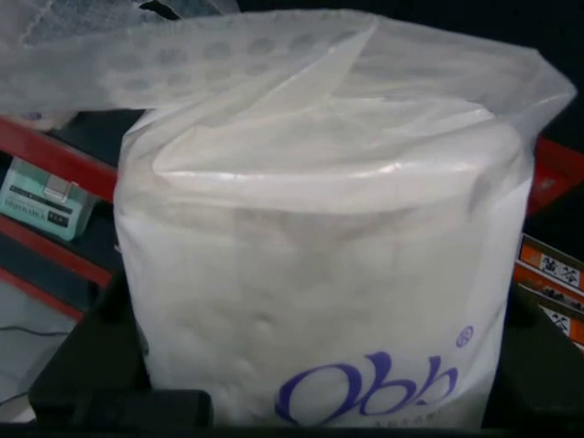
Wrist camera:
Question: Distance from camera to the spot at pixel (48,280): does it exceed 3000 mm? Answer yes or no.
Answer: No

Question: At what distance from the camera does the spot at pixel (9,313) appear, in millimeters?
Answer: About 1171 mm

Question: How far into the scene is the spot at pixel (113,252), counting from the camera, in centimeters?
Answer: About 77.5 cm

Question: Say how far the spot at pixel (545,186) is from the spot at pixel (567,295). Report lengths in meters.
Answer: About 0.147 m

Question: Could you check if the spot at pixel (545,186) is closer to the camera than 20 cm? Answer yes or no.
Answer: No

